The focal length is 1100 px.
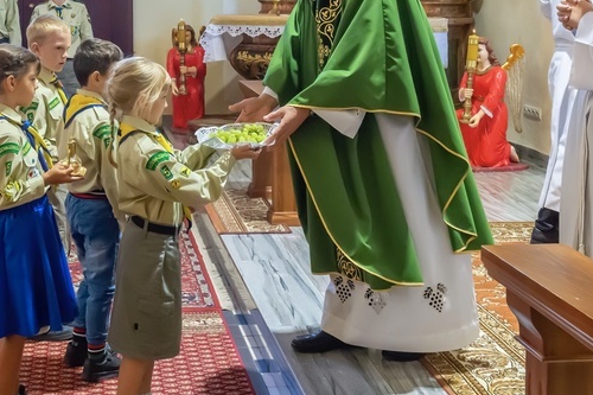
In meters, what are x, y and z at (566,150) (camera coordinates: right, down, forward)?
(0.86, -0.15, 3.53)

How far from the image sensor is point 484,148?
885 cm

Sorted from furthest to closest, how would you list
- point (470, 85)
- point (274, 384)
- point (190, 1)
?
point (190, 1) > point (470, 85) > point (274, 384)

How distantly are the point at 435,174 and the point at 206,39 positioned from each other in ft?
20.6

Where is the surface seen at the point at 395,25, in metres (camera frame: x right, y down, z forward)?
(0.34, -0.59, 3.79)

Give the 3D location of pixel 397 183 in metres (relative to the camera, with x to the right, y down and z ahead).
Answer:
(0.36, -0.05, 3.87)

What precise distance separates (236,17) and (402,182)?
20.4 ft

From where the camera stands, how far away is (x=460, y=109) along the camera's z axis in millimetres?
9138

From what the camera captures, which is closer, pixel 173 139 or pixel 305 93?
pixel 305 93

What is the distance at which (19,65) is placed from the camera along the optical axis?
3.56m

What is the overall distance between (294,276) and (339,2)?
1.76 meters

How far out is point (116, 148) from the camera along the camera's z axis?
332 cm

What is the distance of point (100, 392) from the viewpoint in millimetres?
3904

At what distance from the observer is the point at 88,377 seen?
401 centimetres

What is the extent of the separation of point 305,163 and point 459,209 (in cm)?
57

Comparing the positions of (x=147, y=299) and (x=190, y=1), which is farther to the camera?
(x=190, y=1)

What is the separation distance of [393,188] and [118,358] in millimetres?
1234

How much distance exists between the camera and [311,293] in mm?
4965

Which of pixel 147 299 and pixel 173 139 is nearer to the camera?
pixel 147 299

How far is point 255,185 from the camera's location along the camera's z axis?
7.54 metres

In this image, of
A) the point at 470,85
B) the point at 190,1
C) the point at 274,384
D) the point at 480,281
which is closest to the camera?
the point at 274,384

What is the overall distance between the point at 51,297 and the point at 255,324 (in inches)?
51.1

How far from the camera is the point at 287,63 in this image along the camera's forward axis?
160 inches
